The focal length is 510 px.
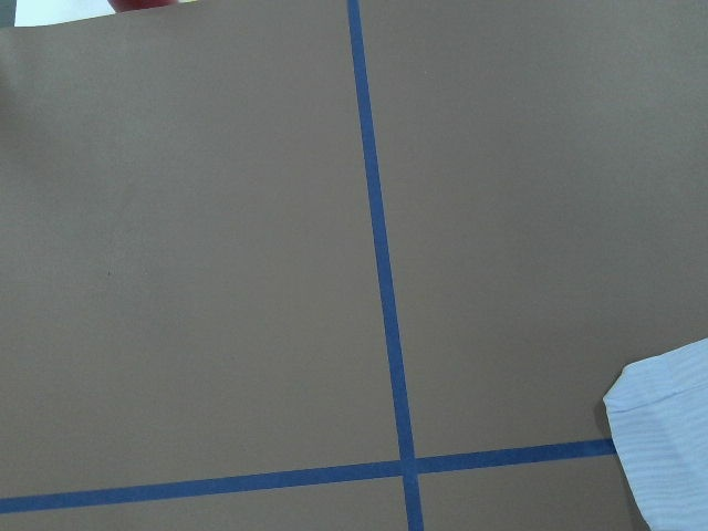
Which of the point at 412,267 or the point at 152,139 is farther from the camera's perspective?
the point at 152,139

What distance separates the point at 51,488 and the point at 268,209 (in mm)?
252

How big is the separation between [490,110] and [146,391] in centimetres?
33.7

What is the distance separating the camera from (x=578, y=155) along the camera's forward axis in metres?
0.39

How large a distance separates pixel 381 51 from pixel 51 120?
0.29 m

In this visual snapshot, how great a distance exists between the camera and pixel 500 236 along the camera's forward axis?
1.244 feet

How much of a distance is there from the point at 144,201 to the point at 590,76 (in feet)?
1.21

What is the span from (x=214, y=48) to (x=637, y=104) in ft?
1.15

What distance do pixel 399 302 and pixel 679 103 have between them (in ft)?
0.87

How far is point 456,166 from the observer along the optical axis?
0.40 meters

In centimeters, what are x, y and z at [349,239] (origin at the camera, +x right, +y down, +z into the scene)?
(-0.4, -2.2, 38.9)

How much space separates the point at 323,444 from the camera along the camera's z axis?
352mm

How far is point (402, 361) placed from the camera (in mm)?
362

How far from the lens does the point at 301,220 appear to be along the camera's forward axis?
0.40 metres

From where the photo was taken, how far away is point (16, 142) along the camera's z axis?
1.446 feet

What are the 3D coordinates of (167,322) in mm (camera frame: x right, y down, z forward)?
(-140, 40, 385)

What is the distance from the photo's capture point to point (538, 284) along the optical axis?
36.7cm

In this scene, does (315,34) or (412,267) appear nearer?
(412,267)

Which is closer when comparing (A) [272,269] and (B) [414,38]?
(A) [272,269]

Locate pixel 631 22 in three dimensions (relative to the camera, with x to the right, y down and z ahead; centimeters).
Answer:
(22.4, -19.9, 41.5)

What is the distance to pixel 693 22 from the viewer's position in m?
0.41
